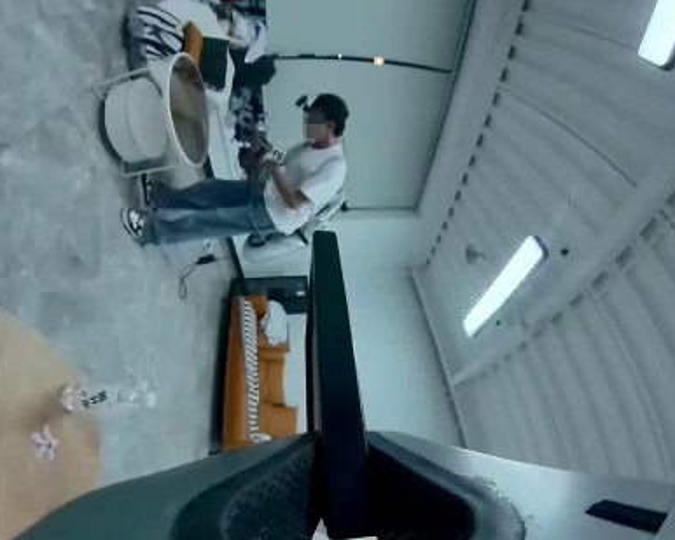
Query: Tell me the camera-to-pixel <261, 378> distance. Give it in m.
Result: 2.61 m.
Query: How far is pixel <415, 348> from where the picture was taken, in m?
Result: 3.23 m.
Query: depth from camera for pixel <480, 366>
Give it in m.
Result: 2.36 m.
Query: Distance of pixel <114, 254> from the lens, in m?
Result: 1.13 m.
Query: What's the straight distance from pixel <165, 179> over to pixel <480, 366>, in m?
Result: 3.20 m.
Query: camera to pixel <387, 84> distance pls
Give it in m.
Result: 2.32 m.
